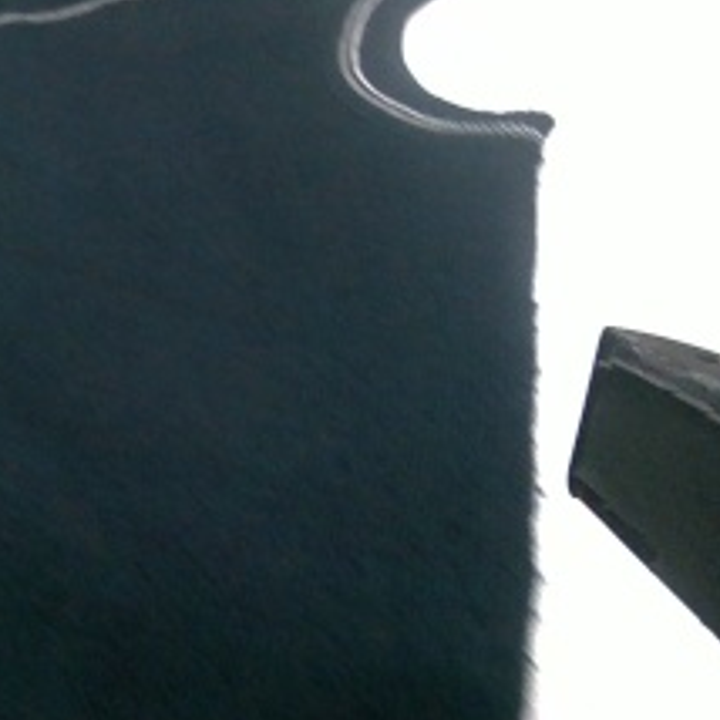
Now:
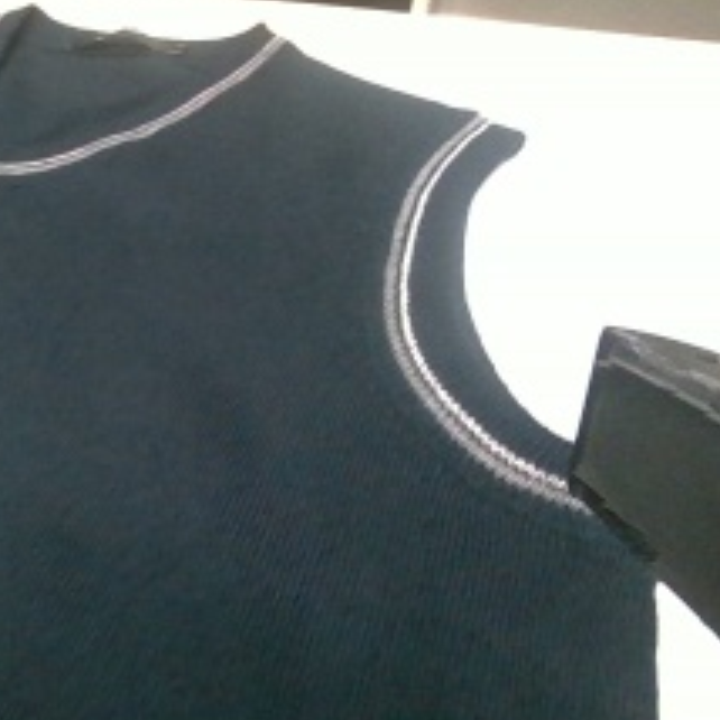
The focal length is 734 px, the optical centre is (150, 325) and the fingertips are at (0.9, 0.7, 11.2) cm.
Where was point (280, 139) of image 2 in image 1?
out of view
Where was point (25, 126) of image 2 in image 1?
out of view
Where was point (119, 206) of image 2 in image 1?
[121, 36]
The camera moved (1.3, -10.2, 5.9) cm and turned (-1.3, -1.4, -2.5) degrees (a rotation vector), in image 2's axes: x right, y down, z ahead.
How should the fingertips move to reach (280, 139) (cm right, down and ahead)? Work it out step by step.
Match in image 1: out of view, so can't triangulate
Estimated depth ≈ 32.3 cm
Right of the camera = (x - centre x) · depth / focal length = (280 - 150) · 32.3 / 734 = 5.7 cm
Down from the camera = (y - centre y) · depth / focal length = (139 - 325) · 32.3 / 734 = -8.2 cm
Offset = (right, down, depth) - fingertips = (5.7, -8.2, 32.3) - (0.9, 0.7, 11.2) = (4.8, -8.9, 21.1) cm
Between the fingers? no
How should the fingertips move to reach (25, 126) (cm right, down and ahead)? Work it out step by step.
Match in image 1: out of view, so can't triangulate
Estimated depth ≈ 34.7 cm
Right of the camera = (x - centre x) · depth / focal length = (25 - 150) · 34.7 / 734 = -5.9 cm
Down from the camera = (y - centre y) · depth / focal length = (126 - 325) · 34.7 / 734 = -9.4 cm
Offset = (right, down, depth) - fingertips = (-5.9, -9.4, 34.7) - (0.9, 0.7, 11.2) = (-6.8, -10.1, 23.5) cm
Between the fingers? no
